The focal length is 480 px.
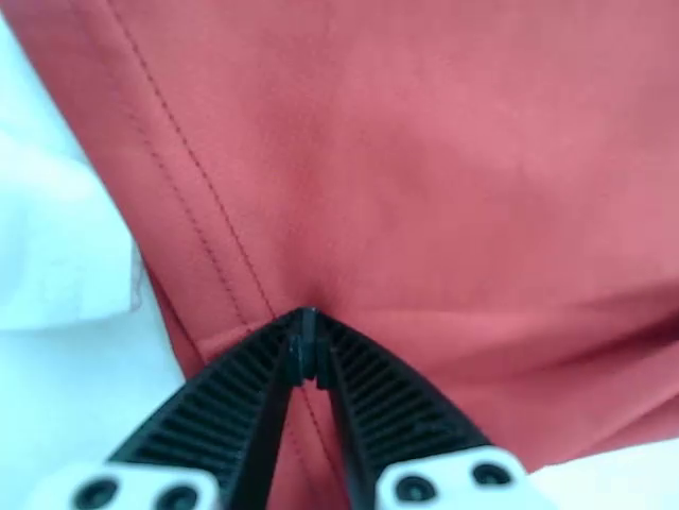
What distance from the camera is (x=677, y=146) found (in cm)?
13.0

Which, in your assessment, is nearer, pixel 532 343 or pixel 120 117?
pixel 120 117

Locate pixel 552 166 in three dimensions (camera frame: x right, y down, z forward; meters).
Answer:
(0.057, -0.024, 0.128)

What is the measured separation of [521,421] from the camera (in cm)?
14.3

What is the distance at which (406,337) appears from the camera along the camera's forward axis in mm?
136

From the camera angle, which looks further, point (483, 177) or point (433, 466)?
point (483, 177)

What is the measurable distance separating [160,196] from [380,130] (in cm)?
5.6

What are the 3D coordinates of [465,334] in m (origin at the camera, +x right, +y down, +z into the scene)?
(0.036, 0.023, 0.138)

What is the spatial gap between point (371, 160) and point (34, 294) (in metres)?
0.088

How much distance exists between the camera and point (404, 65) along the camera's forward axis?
0.387 ft

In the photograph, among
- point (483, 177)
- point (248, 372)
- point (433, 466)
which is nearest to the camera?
point (433, 466)

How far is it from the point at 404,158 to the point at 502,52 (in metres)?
0.035

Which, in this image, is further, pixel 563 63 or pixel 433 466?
pixel 563 63

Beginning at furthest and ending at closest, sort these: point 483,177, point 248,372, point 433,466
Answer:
point 483,177 > point 248,372 > point 433,466

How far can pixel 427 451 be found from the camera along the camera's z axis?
0.268 feet

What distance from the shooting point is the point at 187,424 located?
0.287 ft

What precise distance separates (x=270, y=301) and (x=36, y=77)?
2.84 inches

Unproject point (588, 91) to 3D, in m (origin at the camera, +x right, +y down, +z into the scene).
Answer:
(0.065, -0.042, 0.126)

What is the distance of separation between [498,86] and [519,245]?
4.3 centimetres

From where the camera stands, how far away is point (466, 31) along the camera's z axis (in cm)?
11.9

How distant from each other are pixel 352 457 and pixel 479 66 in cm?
9.6

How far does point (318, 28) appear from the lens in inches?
4.45

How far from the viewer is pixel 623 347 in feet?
0.480
